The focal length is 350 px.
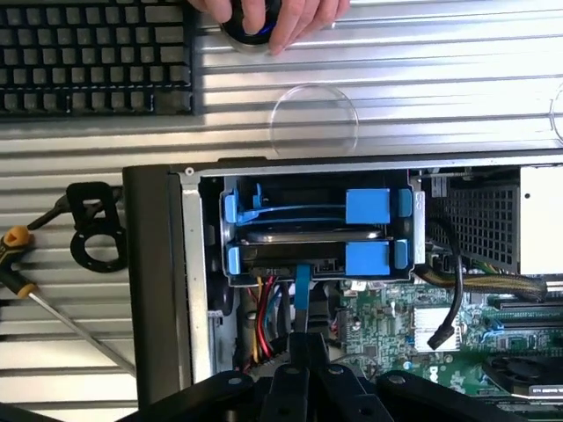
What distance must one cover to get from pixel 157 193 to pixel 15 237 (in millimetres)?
273

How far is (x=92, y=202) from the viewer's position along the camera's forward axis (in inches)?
13.41

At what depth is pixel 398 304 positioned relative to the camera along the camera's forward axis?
34.5 cm

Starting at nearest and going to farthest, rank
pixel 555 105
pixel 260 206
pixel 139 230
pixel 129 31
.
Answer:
pixel 139 230
pixel 260 206
pixel 129 31
pixel 555 105

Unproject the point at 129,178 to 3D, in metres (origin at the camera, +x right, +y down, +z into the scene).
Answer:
(-0.086, -0.021, 0.195)

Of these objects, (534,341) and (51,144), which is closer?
(534,341)

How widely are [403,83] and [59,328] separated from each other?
18.06 inches

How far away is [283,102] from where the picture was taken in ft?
1.19

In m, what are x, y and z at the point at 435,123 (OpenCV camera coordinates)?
(0.162, -0.096, 0.359)

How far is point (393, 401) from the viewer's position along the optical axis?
0.314ft

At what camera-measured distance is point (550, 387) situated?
27.6 centimetres

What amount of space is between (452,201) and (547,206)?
0.266 feet

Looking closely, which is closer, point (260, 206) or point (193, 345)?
point (193, 345)

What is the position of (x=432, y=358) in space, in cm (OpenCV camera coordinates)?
(15.3, 14.5, 34.7)

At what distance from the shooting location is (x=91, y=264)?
0.36 metres

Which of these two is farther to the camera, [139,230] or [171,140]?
[171,140]

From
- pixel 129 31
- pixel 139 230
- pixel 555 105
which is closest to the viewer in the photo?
pixel 139 230

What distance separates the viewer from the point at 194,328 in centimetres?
20.0

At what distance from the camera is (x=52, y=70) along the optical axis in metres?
0.33

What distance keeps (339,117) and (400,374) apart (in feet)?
0.98

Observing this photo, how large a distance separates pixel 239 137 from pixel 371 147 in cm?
13.9

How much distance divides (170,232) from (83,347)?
28.2cm

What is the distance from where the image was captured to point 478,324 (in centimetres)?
34.5
